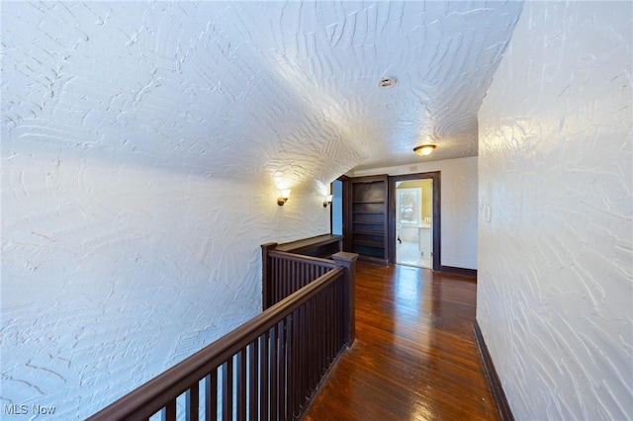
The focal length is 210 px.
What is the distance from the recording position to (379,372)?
164 cm

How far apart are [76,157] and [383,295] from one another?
10.8 ft

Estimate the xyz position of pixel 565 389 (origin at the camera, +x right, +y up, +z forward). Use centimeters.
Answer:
(81, -59, 69)

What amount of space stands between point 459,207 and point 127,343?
4.67m

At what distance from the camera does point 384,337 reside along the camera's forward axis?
2.04 metres

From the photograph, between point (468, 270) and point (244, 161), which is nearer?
point (244, 161)

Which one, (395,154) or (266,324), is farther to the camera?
(395,154)

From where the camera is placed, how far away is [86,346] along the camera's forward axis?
1.40 m

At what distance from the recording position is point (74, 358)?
4.45ft

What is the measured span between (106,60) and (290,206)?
2.35m

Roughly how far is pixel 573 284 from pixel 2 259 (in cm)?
250

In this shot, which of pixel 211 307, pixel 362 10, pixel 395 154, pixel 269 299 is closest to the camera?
pixel 362 10

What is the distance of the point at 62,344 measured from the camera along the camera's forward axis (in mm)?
1312

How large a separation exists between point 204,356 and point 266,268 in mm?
1888

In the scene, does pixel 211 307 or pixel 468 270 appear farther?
pixel 468 270

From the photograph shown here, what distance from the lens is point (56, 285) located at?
4.23 feet

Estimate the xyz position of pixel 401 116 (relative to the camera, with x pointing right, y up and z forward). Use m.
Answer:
(0.81, 0.90, 2.02)

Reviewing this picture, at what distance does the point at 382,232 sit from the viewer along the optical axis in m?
4.55

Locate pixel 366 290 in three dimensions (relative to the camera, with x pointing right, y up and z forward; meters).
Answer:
(0.75, -1.20, 3.16)

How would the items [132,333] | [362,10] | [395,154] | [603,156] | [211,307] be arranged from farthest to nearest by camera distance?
[395,154]
[211,307]
[132,333]
[362,10]
[603,156]

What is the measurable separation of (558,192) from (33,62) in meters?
2.14

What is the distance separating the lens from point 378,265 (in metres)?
4.36

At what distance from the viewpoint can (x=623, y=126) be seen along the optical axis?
49 cm
